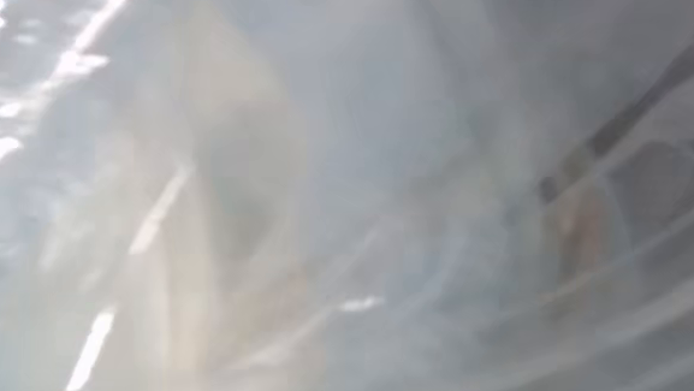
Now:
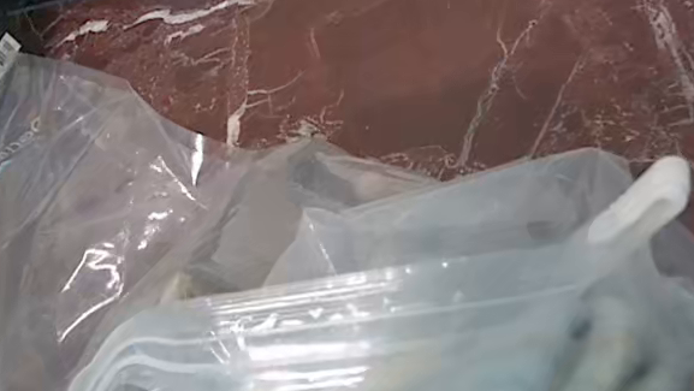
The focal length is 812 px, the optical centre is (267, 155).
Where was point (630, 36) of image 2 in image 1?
out of view
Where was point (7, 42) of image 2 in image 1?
out of view
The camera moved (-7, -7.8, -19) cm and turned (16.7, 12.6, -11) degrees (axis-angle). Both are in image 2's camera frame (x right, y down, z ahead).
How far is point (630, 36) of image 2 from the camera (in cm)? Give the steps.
Same point in image 1: out of view, so can't triangulate
Depth ≈ 48.6 cm
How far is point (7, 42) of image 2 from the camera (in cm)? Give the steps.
Same point in image 1: out of view, so can't triangulate
Depth ≈ 70.4 cm
